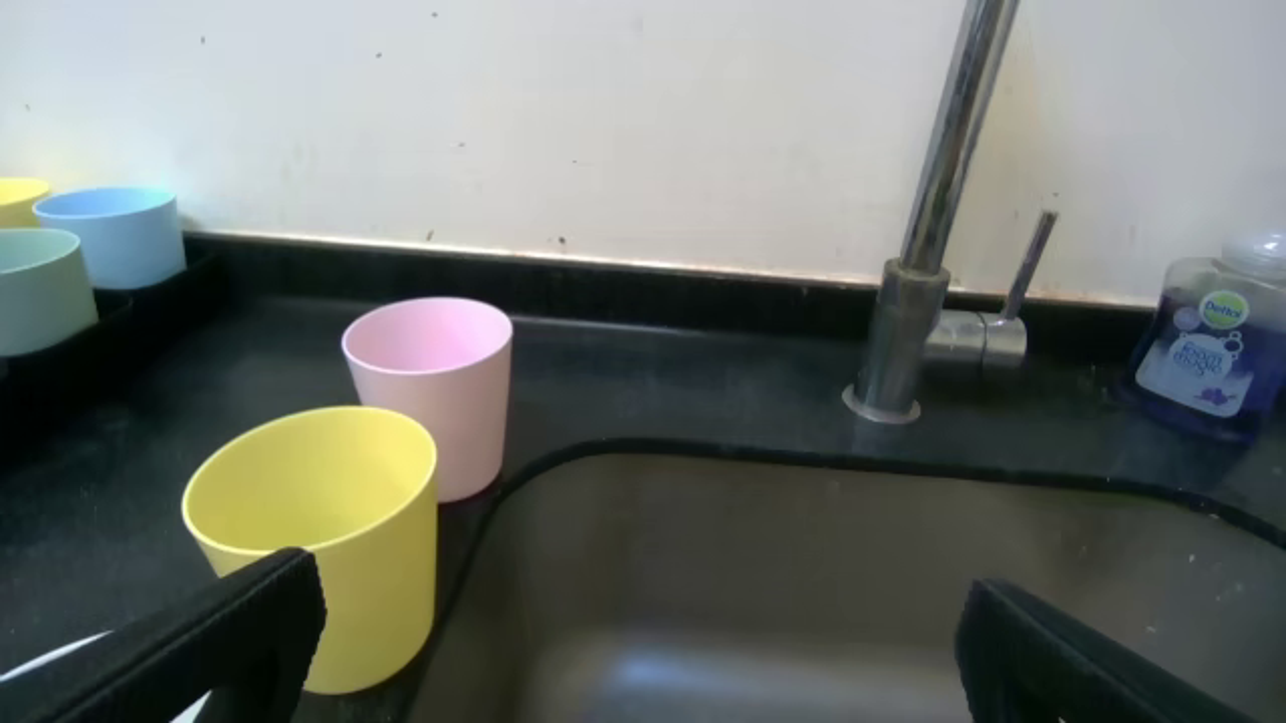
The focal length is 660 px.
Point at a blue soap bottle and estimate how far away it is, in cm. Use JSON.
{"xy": [1208, 362], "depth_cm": 39.8}
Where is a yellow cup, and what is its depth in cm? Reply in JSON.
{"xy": [314, 485], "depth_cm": 25.3}
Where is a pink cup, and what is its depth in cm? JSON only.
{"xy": [431, 344], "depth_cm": 34.0}
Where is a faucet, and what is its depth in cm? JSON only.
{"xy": [921, 332], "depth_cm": 38.2}
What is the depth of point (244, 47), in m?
0.44
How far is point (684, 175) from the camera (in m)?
0.46
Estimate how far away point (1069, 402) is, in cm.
43.9
